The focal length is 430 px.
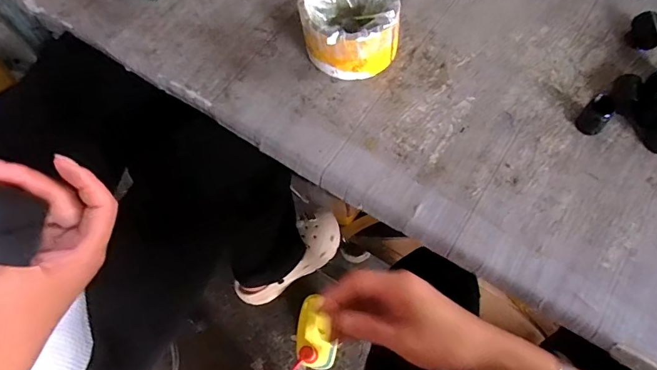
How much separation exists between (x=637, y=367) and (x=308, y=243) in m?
0.699

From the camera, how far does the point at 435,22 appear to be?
425mm

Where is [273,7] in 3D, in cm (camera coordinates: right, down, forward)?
(-5.0, -17.3, 44.8)

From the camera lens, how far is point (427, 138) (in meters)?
0.367

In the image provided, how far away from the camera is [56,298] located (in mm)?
328

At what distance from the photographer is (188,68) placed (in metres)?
0.422

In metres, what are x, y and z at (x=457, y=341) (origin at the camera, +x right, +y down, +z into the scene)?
(0.095, 0.114, 0.293)

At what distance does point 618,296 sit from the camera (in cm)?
29.0

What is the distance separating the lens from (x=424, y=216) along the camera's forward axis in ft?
1.095

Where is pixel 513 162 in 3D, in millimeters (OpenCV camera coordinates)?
(159, -19, 348)

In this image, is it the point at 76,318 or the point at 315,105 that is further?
the point at 76,318

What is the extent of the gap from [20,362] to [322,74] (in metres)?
0.323

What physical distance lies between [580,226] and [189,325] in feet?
3.165

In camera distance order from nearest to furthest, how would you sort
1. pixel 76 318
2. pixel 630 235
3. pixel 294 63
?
pixel 630 235, pixel 294 63, pixel 76 318

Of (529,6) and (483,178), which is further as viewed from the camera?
(529,6)

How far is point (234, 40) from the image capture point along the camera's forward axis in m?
0.434

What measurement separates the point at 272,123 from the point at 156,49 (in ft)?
0.456

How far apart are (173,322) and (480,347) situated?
1.488 feet

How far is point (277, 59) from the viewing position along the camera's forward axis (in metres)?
0.418

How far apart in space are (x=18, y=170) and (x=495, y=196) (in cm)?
34.9

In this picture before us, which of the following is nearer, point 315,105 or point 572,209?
point 572,209

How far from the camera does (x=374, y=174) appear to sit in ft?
1.173

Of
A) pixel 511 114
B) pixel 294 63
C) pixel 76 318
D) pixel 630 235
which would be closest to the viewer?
pixel 630 235
